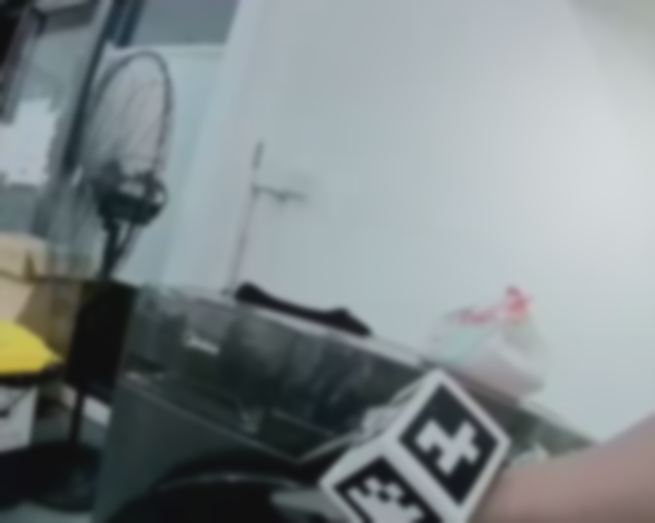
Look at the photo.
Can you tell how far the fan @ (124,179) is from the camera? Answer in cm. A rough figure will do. ~89 centimeters
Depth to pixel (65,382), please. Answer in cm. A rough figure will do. ~125 centimeters
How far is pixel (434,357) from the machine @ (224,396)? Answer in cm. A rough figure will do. ~25 centimeters
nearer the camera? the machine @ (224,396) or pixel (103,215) the machine @ (224,396)
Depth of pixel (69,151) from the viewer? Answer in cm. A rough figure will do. ~155 centimeters
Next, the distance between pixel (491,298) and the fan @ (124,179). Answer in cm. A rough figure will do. ~112 centimeters
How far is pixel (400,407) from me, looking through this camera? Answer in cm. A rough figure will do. ~21 centimeters
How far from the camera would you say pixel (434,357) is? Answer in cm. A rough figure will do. ~43 centimeters
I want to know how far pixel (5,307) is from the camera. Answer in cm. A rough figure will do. ~94 centimeters
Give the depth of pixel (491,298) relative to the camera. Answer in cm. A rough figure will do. ~110 centimeters
